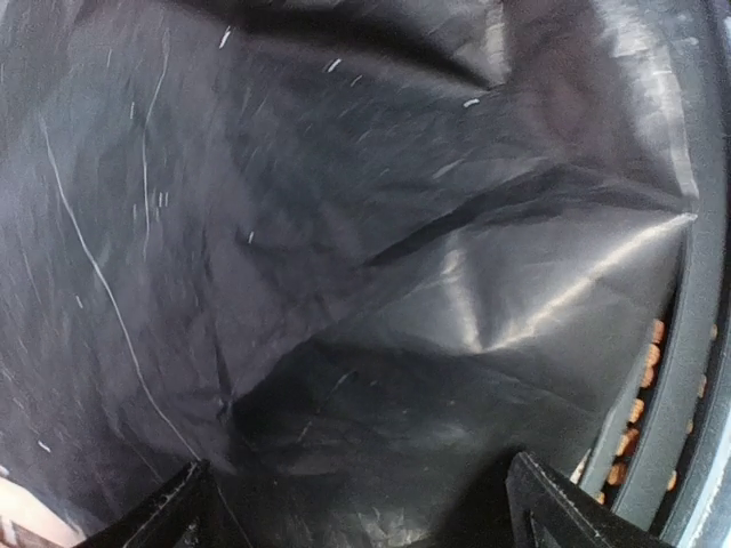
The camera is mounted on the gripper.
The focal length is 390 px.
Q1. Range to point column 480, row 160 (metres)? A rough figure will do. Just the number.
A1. 0.12

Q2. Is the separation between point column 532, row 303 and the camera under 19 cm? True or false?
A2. True

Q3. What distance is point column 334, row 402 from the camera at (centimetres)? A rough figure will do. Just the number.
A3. 11

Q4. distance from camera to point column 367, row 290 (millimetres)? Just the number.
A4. 110

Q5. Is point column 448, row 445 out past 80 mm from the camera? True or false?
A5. True

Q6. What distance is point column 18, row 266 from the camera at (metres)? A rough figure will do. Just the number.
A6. 0.13

